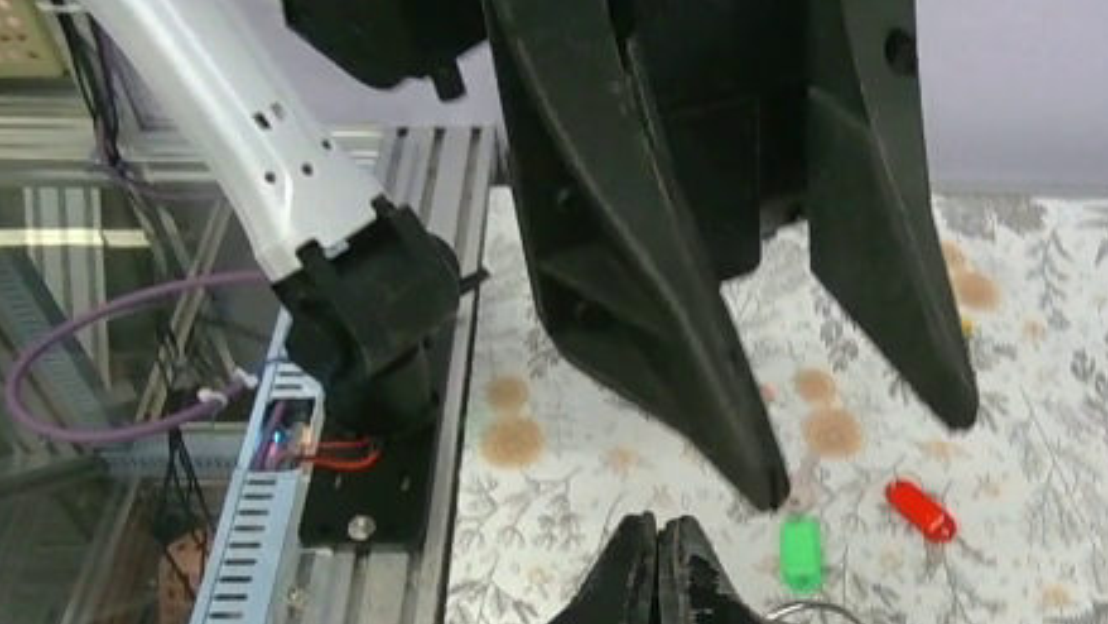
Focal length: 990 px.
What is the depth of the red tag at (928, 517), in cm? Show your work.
Actual size ~ 4.9 cm
Edges: (892, 481), (951, 540)
Size in pixels = sqrt((951 - 892)**2 + (540 - 481)**2) = 83 px
Distance = focal length * actual size / size in pixels = 990 * 4.9 / 83 = 58.4 cm
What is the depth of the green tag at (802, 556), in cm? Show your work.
Actual size ~ 4.7 cm
Edges: (802, 516), (802, 594)
Size in pixels = 594 - 516 = 78 px
Distance = focal length * actual size / size in pixels = 990 * 4.7 / 78 = 59.7 cm
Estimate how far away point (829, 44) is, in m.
0.211
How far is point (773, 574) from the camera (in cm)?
56.3
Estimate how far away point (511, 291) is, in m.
0.698
